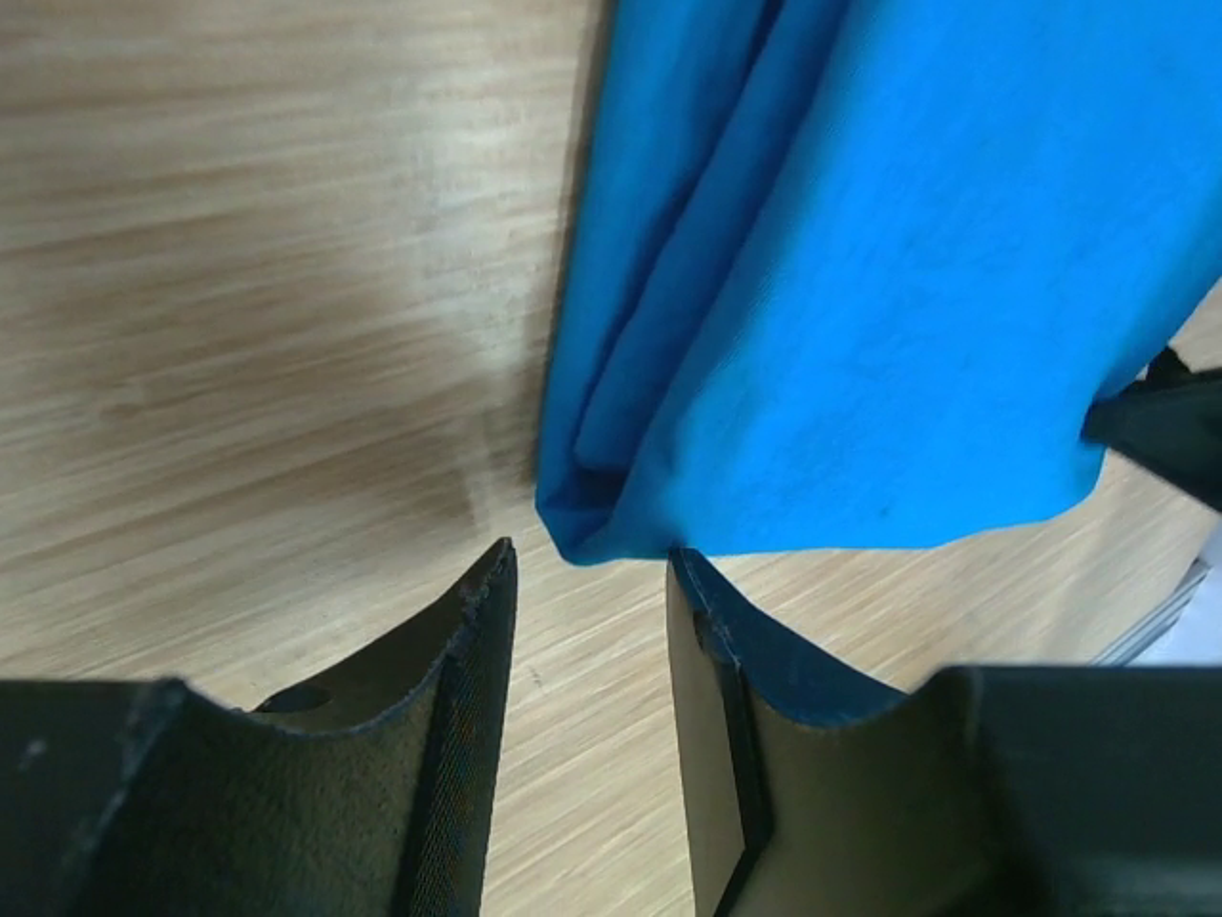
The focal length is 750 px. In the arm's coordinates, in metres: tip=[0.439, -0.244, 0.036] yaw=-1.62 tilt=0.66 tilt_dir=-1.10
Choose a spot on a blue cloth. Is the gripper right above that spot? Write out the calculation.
Blue cloth: pixel (888, 230)
Where the gripper would land: (578, 537)
Offset right in the picture ≈ 0.081 m
Offset up in the picture ≈ 0.051 m
Picture right, in the arm's axes = (cos(yaw), sin(yaw)) = (cos(-1.62), sin(-1.62)) = (-0.049, -0.999)
Picture up, in the arm's axes = (-sin(yaw), cos(yaw)) = (0.999, -0.049)
Move = offset right × picture right + offset up × picture up = 0.081 × (-0.049, -0.999) + 0.051 × (0.999, -0.049) = (0.047, -0.083) m
Target = tip + move = (0.439, -0.244) + (0.047, -0.083) = (0.486, -0.327) m
Length of the move = √(0.047² + (-0.083)²) = 0.095 m
Lined up (within 0.02 m)? 0.095 ≥ 0.02, so no
